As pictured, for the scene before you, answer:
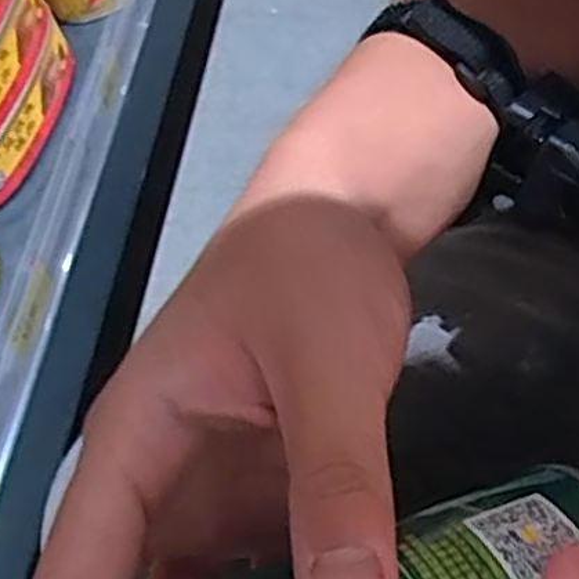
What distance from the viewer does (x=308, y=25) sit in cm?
80.4

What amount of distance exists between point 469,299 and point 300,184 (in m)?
0.169

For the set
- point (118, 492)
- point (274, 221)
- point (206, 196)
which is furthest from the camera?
point (206, 196)

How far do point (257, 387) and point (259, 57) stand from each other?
619 mm

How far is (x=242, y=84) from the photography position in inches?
29.87

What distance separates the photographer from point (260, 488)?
23.7cm

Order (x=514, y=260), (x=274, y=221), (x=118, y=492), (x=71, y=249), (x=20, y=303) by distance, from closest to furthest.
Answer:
(x=118, y=492), (x=274, y=221), (x=514, y=260), (x=20, y=303), (x=71, y=249)

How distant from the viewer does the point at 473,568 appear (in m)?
0.185

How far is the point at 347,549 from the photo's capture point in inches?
6.86

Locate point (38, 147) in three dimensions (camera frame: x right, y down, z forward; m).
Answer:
(-0.148, -0.085, 0.513)

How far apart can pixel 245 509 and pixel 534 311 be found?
0.197 m

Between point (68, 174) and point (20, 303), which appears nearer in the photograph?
point (20, 303)

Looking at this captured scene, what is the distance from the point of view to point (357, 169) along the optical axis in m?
0.249

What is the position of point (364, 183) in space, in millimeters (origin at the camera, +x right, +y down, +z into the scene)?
(22, -31, 246)

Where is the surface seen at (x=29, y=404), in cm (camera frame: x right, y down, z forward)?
(-13.3, 5.8, 45.8)

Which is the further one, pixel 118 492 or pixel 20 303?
pixel 20 303

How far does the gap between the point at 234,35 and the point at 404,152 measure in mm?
571

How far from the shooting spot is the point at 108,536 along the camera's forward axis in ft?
0.605

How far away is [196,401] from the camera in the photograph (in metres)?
0.201

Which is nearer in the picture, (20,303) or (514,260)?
(514,260)

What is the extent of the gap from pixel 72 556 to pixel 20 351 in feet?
0.898

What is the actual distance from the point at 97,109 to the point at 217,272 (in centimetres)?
32.5

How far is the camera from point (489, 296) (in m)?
0.383
